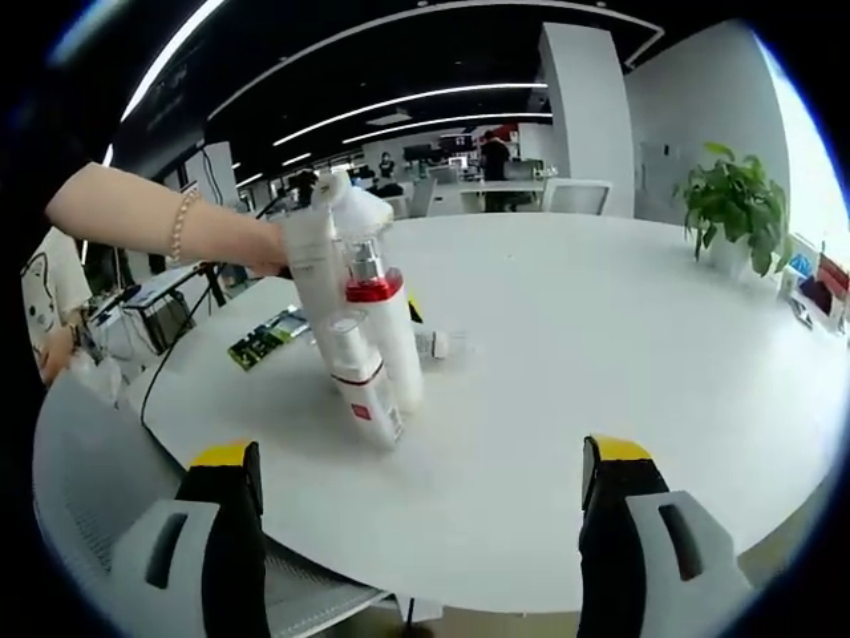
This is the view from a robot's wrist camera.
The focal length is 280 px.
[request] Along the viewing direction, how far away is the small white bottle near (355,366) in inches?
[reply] 6.9
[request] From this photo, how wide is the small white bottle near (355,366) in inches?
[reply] 1.3
